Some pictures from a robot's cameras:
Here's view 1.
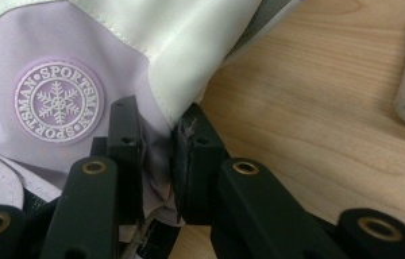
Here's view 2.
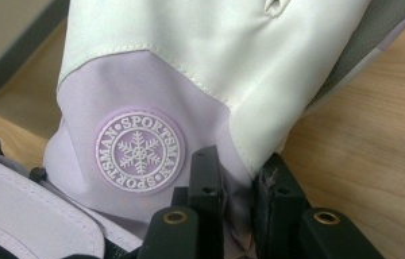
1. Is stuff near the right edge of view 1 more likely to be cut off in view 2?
yes
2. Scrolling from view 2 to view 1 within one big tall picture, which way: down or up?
down
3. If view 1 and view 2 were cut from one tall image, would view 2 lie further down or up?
up
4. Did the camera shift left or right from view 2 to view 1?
right
